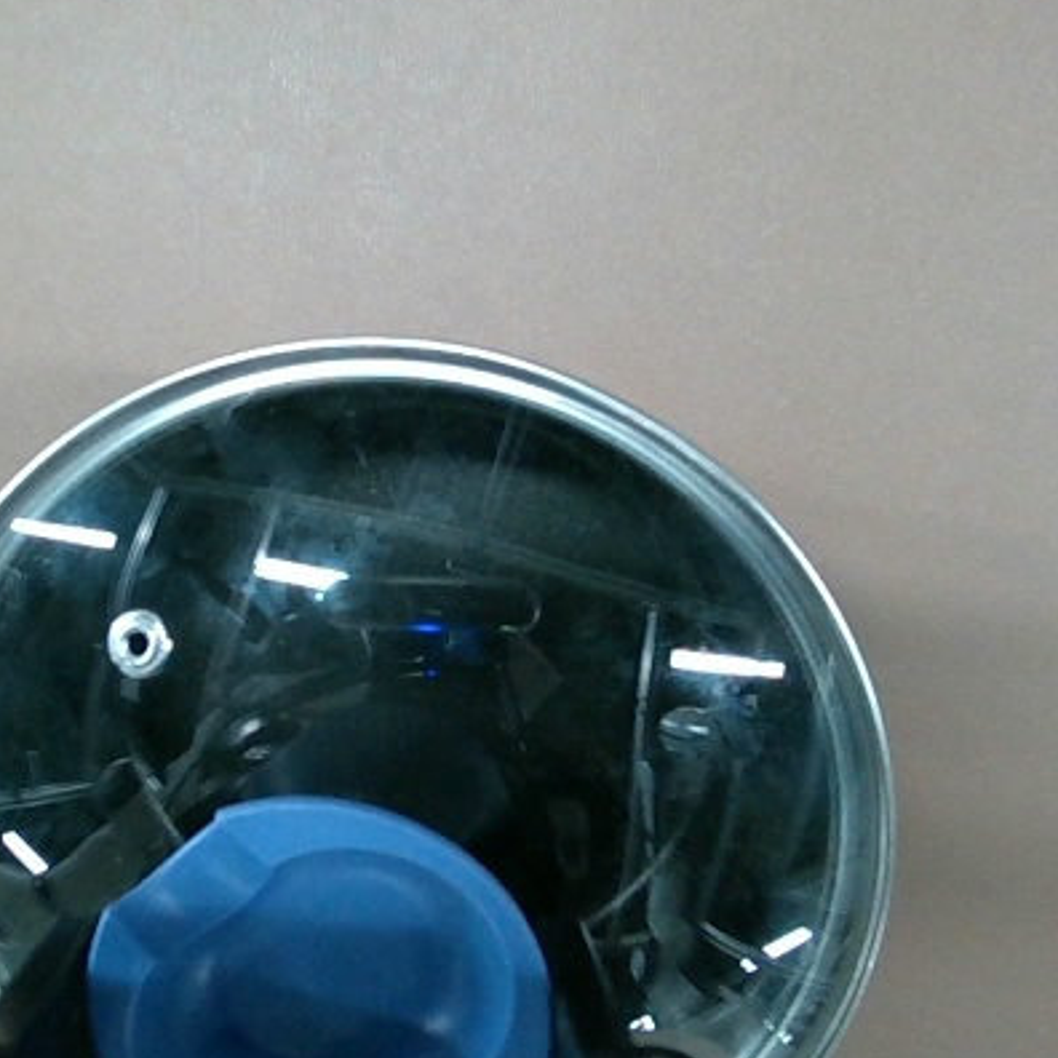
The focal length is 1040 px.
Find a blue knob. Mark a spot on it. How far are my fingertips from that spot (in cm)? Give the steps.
Where the fingertips would meet: at (320, 961), depth ≈ 16.4 cm
Blue knob: at (319, 987), depth ≈ 13.5 cm
Forward = object depth - fingertip depth = 13.5 - 16.4 = -2.9 cm
Right of the fingertips ≈ 0.2 cm
Down from the fingertips ≈ -0.8 cm
Total distance = √(forward² + right² + down²) = √((-2.9)² + 0.2² + (-0.8)²) = 3.0 cm
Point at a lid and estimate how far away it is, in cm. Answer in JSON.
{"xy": [426, 583], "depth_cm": 17.4}
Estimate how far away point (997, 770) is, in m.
0.25
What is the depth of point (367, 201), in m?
0.24
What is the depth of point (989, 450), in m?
0.24
